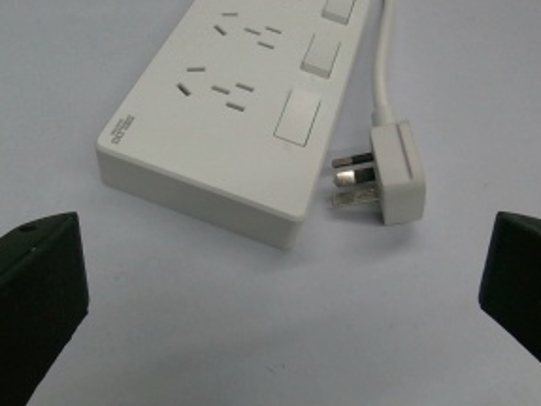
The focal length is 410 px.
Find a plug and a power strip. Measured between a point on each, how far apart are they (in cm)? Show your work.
Plug: at (387, 184), depth ≈ 15.7 cm
Power strip: at (213, 140), depth ≈ 16.3 cm
Offset in the image plane ≈ 6.9 cm
Depth offset = 16.3 - 15.7 = 0.6 cm
Straight-line distance = √(offset in the image plane² + depth offset²) = √(6.9² + 0.6²) = 6.9 cm
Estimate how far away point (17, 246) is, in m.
0.074
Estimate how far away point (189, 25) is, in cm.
19.4
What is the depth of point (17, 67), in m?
0.197
